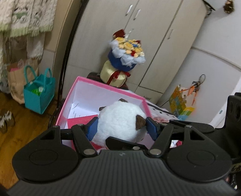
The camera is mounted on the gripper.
[request] What's the depth to the surface at (160, 98) in centimetres?
[reply] 131.0 cm
[request] How far back from the lens is the white plush toy located at (120, 120) in centimetres?
[reply] 13.9 cm
[request] Please report the distance between the lens and the surface at (115, 148). Measure in centimetres.
[reply] 12.4 cm
[request] Which has the larger depth value, the flower bouquet located at (128, 51) or the cream gift box located at (113, 75)?
[reply] the cream gift box
[request] Quick one: the surface at (200, 50) nearer the lens than the open pink box located at (105, 89)?
[reply] no
[request] I'd like to know the distance between the white plush toy located at (120, 120) and the open pink box located at (105, 89). Measure in centimetres.
[reply] 17.6 cm
